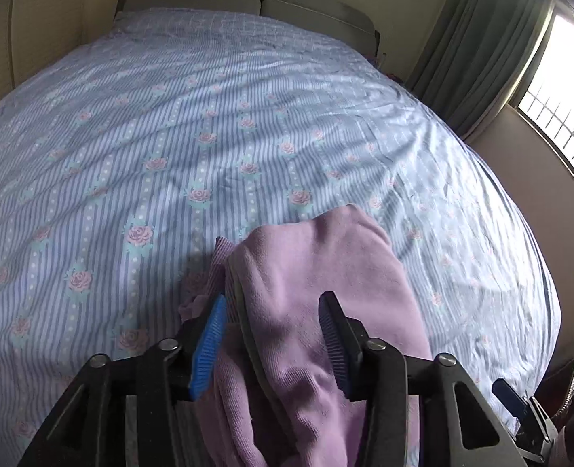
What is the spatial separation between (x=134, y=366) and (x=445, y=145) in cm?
86.3

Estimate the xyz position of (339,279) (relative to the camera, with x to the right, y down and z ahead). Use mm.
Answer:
(36, 31, 167)

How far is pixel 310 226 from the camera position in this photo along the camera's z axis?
187 millimetres

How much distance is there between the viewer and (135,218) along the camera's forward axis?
18.5cm

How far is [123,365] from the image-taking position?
0.196 ft

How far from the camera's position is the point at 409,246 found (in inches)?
10.99

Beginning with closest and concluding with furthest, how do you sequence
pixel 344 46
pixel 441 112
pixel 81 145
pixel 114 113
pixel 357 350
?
1. pixel 357 350
2. pixel 81 145
3. pixel 114 113
4. pixel 344 46
5. pixel 441 112

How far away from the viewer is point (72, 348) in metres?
0.11

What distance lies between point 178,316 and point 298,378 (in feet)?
0.32

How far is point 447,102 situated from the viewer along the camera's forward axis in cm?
155.4

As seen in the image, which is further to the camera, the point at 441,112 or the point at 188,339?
the point at 441,112

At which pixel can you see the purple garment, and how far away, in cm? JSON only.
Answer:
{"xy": [312, 304], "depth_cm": 14.7}

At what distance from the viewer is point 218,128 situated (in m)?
0.28

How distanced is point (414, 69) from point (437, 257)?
2.42 meters

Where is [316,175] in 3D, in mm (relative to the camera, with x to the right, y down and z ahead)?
(36, -69, 290)

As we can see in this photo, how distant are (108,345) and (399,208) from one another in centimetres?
34.6

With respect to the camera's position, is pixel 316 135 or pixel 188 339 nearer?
pixel 188 339

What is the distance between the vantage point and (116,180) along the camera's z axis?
0.20 metres
